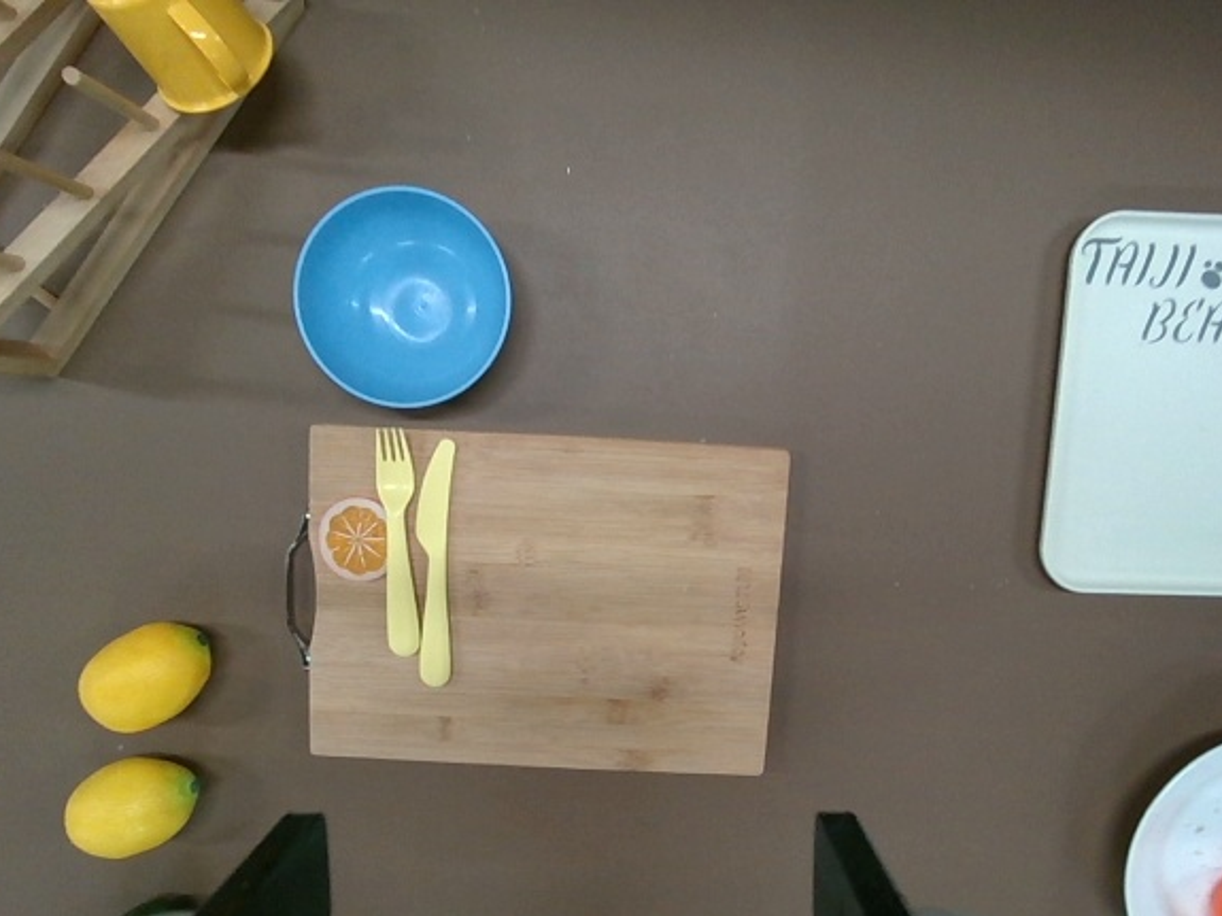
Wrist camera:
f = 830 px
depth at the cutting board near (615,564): 58 centimetres
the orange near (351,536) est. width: 5 centimetres
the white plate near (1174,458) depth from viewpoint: 59 centimetres
